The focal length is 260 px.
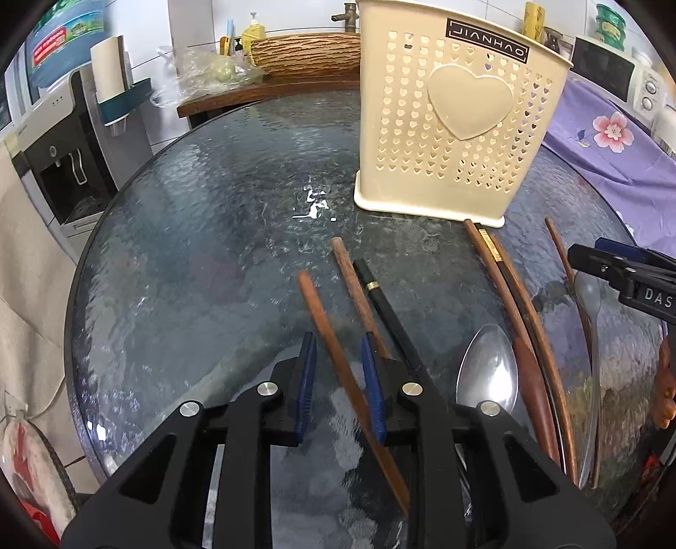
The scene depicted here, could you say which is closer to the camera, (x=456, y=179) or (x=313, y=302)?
(x=313, y=302)

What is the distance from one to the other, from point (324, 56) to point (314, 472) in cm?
78.9

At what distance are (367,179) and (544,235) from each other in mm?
182

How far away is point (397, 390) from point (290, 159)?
247mm

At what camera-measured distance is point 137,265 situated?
0.165m

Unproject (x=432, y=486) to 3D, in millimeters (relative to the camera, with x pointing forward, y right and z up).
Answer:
(39, 20, -47)

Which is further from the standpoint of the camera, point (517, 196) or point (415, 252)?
point (517, 196)

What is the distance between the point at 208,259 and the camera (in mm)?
168

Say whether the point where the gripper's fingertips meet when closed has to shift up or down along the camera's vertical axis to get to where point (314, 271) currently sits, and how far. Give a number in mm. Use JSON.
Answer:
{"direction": "up", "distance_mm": 35}

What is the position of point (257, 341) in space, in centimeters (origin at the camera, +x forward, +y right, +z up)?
(13.3, -4.4, -3.7)

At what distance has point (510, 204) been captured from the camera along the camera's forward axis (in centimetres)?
21.7

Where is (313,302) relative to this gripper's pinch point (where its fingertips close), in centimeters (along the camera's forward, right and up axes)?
(1.6, -1.3, 1.8)

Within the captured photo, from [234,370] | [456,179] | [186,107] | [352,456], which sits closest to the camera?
[352,456]

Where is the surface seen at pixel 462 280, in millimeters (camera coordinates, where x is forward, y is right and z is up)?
(159, 83, -5)

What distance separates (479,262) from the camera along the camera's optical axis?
16.8 centimetres

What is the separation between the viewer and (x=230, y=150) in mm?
280

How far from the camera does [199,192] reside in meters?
0.222

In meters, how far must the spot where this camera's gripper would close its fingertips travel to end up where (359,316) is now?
0.020

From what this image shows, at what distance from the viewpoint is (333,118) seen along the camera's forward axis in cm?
34.1

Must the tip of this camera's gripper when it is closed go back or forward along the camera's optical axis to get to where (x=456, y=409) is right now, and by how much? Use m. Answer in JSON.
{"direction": "back", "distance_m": 0.062}

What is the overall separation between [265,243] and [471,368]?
0.152 metres

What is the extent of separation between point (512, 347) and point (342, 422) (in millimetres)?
104

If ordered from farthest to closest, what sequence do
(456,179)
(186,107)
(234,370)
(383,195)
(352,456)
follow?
1. (186,107)
2. (383,195)
3. (456,179)
4. (234,370)
5. (352,456)

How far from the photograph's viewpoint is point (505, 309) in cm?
14.3

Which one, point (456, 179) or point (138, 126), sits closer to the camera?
point (456, 179)

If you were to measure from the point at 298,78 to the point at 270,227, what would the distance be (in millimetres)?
636

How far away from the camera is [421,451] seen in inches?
1.99
